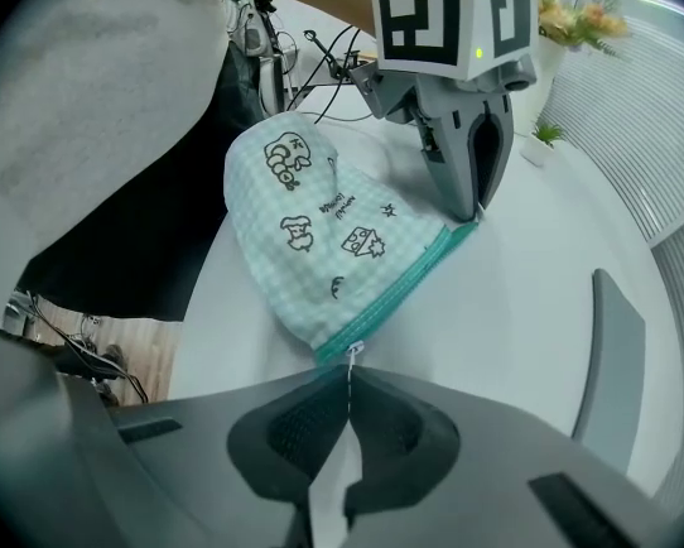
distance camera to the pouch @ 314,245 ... 112 mm
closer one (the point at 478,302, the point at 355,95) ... The point at 478,302
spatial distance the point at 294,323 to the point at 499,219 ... 225 mm
